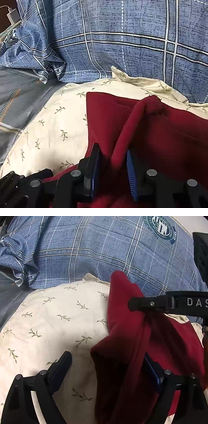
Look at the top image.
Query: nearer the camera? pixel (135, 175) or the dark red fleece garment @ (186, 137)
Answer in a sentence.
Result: Of pixel (135, 175) and the dark red fleece garment @ (186, 137), the shallower in depth is pixel (135, 175).
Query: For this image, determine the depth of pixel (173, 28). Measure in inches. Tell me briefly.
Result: The depth of pixel (173, 28) is 5.5 inches.
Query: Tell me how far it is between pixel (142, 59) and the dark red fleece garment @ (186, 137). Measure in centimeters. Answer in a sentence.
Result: A straight line from pixel (142, 59) to the dark red fleece garment @ (186, 137) would be 12.7 centimeters long.
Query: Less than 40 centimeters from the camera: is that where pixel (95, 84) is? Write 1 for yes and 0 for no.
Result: 1
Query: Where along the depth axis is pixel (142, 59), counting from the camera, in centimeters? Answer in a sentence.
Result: In this image, the depth of pixel (142, 59) is roughly 19.0 centimeters.
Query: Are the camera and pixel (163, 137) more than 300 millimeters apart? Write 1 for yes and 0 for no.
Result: 0
